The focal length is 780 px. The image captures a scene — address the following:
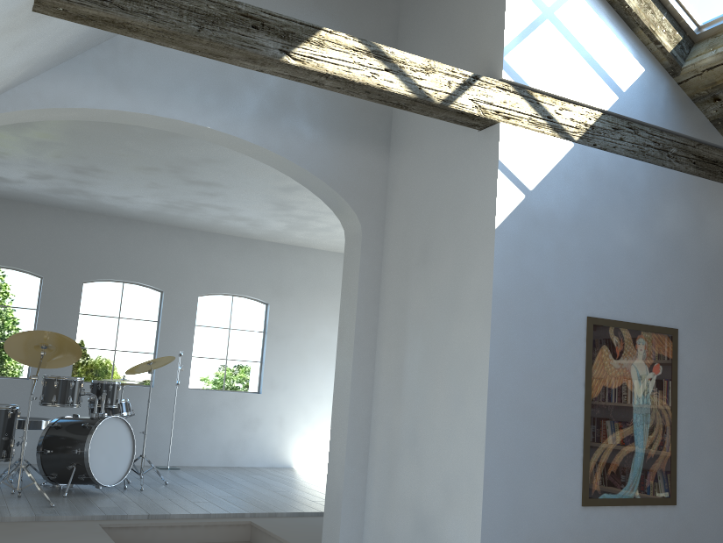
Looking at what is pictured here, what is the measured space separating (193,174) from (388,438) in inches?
139

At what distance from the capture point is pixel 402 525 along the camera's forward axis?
4.60m

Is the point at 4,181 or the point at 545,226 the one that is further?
the point at 4,181

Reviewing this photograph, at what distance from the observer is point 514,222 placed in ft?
13.8

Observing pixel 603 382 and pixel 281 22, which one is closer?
pixel 281 22

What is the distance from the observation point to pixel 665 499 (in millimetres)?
4512

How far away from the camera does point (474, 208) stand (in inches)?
172

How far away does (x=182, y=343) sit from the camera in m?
9.78

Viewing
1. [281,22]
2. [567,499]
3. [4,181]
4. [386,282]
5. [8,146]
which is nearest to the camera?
[281,22]

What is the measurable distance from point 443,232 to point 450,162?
1.38 feet

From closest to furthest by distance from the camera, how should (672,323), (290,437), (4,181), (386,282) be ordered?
(672,323) → (386,282) → (4,181) → (290,437)

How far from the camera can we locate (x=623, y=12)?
186 inches

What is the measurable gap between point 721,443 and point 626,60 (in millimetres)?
2462

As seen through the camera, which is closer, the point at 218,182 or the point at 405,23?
the point at 405,23

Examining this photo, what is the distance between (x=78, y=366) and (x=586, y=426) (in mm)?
6805

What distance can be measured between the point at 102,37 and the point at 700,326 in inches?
157

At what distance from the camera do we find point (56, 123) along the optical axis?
6072 mm

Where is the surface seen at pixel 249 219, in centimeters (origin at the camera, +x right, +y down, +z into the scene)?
(-131, -60, 913)

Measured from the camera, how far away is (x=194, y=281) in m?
9.93

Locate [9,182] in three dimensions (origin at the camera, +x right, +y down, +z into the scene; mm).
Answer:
(-3648, -918, 8194)

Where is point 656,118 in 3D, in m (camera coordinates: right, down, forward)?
(1.86, -0.96, 4.82)

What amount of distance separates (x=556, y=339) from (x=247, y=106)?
2393mm

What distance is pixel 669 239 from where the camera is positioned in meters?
4.77
